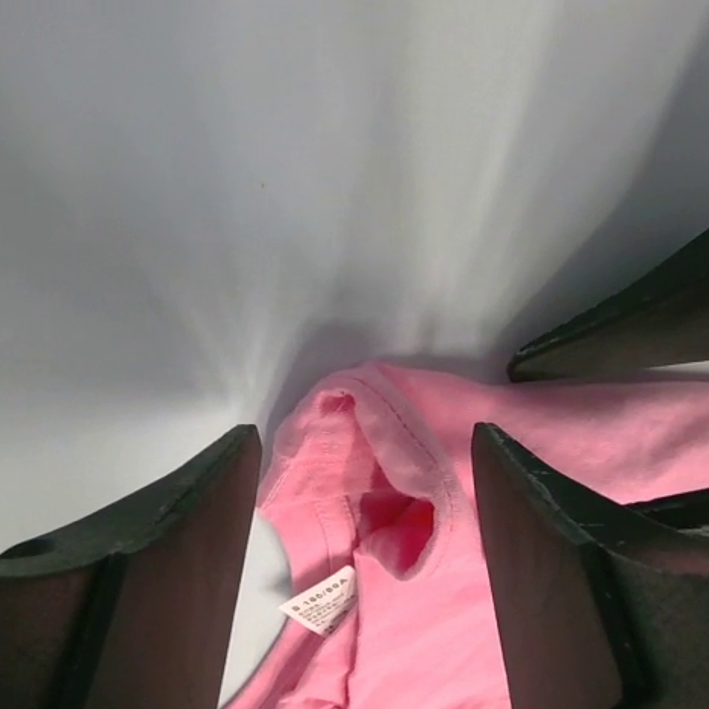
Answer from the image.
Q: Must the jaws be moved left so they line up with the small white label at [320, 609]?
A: yes
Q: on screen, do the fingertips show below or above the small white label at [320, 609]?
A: above
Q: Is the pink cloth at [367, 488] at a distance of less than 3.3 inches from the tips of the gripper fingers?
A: yes
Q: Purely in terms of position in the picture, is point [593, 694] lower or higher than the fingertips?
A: lower
